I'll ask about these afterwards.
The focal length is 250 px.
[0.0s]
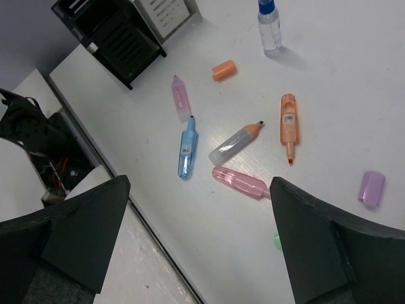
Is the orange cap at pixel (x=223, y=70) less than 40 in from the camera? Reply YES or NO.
YES
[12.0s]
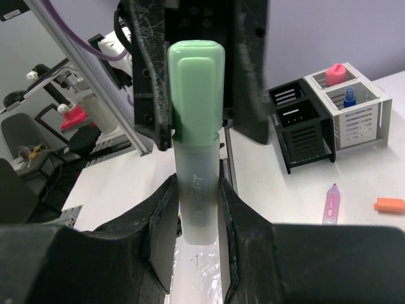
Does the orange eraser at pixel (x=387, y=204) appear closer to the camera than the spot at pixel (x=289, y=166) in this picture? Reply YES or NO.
YES
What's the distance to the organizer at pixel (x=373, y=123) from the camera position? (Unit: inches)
20.0 in
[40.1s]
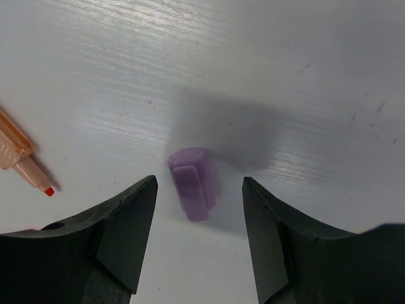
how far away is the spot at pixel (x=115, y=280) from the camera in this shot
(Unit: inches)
3.4 in
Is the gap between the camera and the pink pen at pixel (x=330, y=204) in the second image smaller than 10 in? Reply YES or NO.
NO
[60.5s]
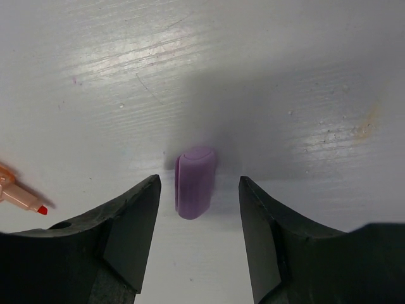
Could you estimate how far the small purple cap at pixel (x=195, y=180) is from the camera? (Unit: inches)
5.7 in
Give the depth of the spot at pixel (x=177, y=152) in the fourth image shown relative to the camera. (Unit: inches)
6.0 in
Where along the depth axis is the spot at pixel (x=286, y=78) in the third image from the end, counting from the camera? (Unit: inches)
30.0 in
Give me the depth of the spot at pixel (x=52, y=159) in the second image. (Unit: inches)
110.1 in
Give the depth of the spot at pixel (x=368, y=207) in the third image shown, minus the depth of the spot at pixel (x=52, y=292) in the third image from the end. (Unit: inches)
4.9 in
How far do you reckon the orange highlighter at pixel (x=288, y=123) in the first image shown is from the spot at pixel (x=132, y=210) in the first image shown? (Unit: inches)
11.4 in
